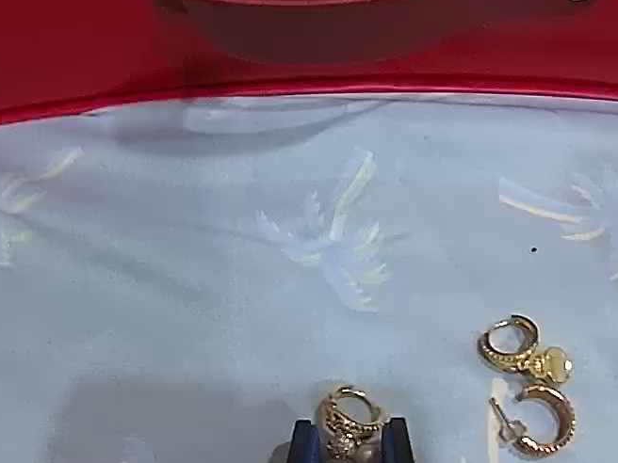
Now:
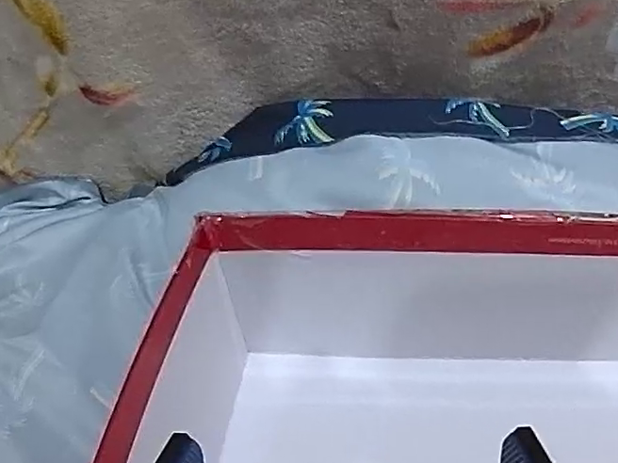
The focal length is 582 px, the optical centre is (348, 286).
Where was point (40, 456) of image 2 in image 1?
out of view
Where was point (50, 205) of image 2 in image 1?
out of view
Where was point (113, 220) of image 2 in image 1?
out of view
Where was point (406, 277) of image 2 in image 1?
out of view
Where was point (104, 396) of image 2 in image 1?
out of view
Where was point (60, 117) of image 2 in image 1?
out of view
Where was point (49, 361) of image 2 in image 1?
out of view
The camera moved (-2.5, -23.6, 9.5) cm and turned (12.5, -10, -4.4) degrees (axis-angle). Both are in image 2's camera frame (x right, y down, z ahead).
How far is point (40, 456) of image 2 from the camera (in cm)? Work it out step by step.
Match in image 1: out of view, so can't triangulate
Estimated depth ≈ 25.6 cm
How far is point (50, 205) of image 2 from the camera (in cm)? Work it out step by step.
Match in image 1: out of view, so can't triangulate
Estimated depth ≈ 40.4 cm
